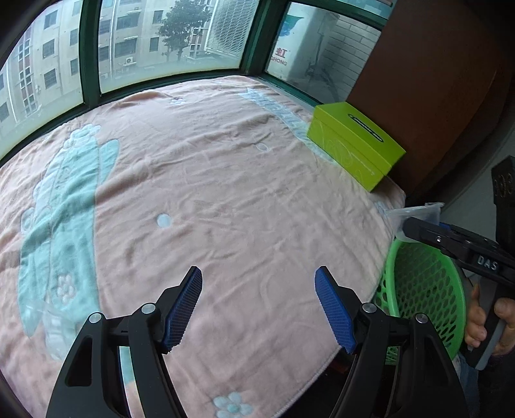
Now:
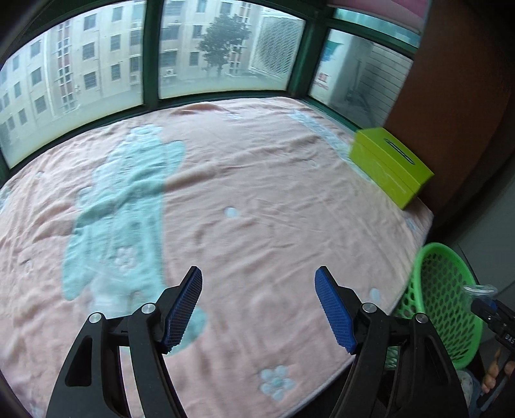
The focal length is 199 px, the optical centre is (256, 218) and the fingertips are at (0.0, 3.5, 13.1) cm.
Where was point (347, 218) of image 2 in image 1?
[303, 211]
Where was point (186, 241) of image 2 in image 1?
[117, 263]
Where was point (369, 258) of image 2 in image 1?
[331, 258]
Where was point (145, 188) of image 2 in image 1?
[77, 203]
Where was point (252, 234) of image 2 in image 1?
[186, 246]
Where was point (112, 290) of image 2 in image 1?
[60, 323]
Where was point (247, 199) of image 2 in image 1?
[181, 201]
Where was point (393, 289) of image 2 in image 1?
[362, 291]
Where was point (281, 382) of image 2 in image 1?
[238, 408]
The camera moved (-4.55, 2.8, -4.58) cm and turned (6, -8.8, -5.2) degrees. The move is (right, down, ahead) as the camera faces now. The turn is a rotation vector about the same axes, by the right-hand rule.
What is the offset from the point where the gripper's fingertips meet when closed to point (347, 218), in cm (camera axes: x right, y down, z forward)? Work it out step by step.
Same point in image 1: (303, 211)
Lens distortion: small
With the camera's turn undone = (303, 211) rotated by (-6, 8.8, 5.2) degrees = (336, 238)
Disparity in y = 238 - 218 = 20 px
Pixels from centre = 238 - 218 = 20 px
Depth = (focal length * move down - pixels from centre * move ahead) / disparity = (199 * 2.8 - 20 * (-4.58)) / 20 = (557.2 - (-91.6)) / 20 = 648.8 / 20 = 32.4 cm
Right of the camera ≈ 15.9 cm
Down from the camera ≈ 0.0 cm
Offset = (right, down, depth) - fingertips = (15.9, 0.0, 32.4) - (0.0, 3.5, 13.1) = (15.9, -3.5, 19.3) cm
Between the fingers? no
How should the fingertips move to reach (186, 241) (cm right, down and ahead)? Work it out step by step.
Same point in image 1: (117, 263)
Lens distortion: too large to triangulate
Estimated depth ≈ 25.0 cm
Right of the camera ≈ -9.3 cm
Down from the camera ≈ 3.1 cm
Offset = (right, down, depth) - fingertips = (-9.3, 3.1, 25.0) - (0.0, 3.5, 13.1) = (-9.3, -0.4, 11.9) cm
Between the fingers? no
